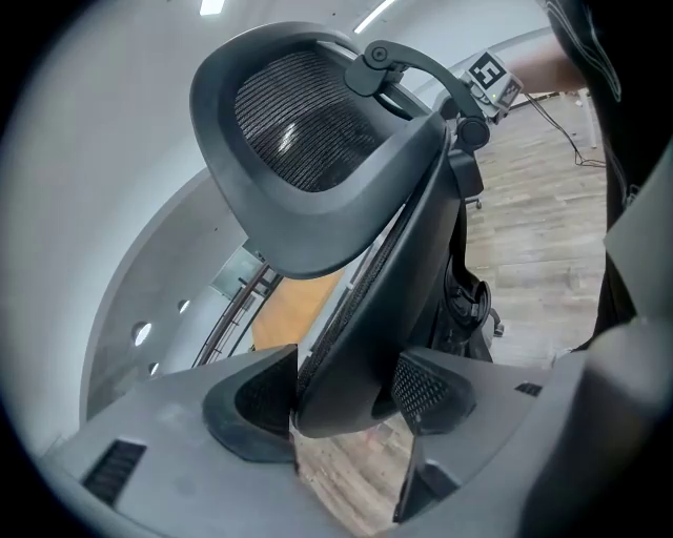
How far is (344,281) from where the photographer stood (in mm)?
787

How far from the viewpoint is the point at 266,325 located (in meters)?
1.084

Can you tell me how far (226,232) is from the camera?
207.58 inches

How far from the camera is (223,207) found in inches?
176.47

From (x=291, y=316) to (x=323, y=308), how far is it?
26.6cm

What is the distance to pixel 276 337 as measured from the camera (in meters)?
0.833

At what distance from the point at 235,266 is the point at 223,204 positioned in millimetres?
2861

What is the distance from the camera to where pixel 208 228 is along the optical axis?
426.0 cm

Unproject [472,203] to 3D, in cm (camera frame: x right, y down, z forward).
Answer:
(141.8, -69.3, 132.4)

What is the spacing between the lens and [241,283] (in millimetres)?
6287

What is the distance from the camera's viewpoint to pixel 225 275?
610.2 cm

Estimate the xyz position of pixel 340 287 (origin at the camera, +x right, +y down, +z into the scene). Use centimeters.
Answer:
(0.5, 9.4, 77.1)

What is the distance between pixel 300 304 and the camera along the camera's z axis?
0.899 metres

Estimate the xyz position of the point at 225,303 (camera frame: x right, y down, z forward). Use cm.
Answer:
(-505.6, 155.8, 610.7)
